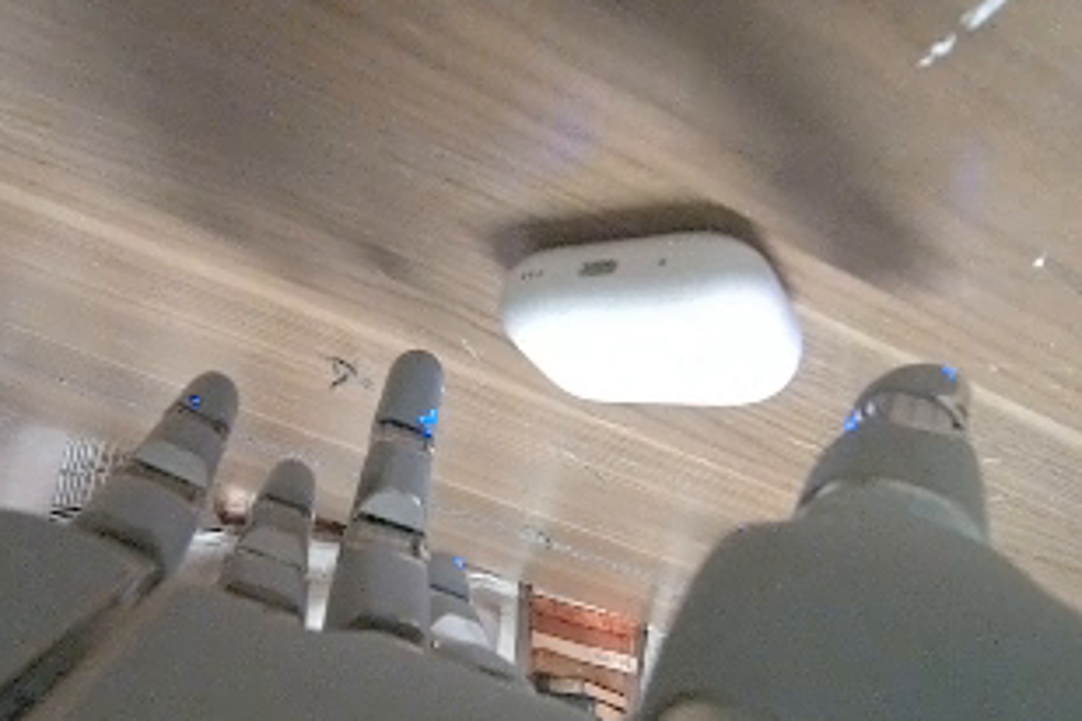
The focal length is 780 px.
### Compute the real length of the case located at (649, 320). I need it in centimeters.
5.9 centimeters.

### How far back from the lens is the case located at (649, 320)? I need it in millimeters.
151 millimeters.

